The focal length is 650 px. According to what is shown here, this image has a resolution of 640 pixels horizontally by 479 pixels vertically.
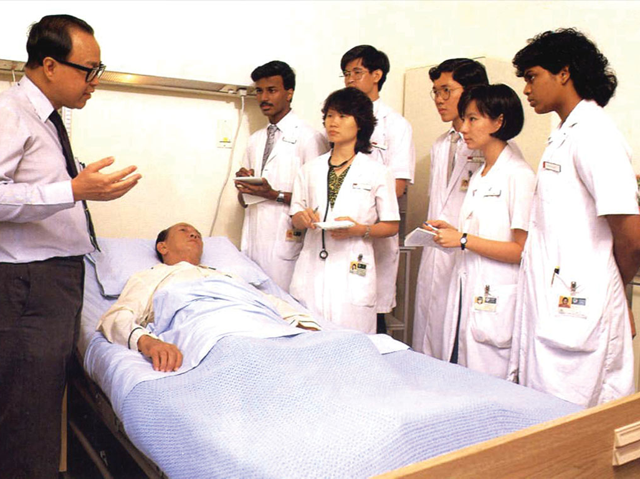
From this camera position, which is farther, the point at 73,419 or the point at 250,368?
the point at 73,419

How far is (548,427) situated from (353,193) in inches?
63.9

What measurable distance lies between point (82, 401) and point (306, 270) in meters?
1.11

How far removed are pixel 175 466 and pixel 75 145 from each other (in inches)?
79.6

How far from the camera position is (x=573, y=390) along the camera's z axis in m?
2.10

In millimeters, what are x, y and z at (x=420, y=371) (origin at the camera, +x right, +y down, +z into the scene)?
(313, 412, 2032)

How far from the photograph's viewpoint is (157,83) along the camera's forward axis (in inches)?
126

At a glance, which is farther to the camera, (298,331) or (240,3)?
(240,3)

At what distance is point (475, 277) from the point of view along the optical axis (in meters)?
2.44

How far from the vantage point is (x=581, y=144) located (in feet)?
6.70

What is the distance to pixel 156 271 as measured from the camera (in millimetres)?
2512

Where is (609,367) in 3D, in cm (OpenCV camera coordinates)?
(94, 42, 212)

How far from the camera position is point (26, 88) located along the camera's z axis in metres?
1.98

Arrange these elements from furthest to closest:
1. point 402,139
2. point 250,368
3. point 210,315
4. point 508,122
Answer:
point 402,139, point 508,122, point 210,315, point 250,368

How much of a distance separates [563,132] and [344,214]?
3.26ft

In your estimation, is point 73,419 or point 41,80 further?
point 73,419

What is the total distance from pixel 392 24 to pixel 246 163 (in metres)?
1.40

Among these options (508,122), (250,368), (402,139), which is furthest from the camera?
(402,139)

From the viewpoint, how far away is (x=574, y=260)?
6.81 feet

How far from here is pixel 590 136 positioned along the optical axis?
2.03 metres

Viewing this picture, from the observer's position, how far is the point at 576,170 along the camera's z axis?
209 centimetres

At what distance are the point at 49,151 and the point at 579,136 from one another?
1.65 meters

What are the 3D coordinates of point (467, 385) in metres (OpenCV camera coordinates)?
(0.43, 0.43, 1.90)
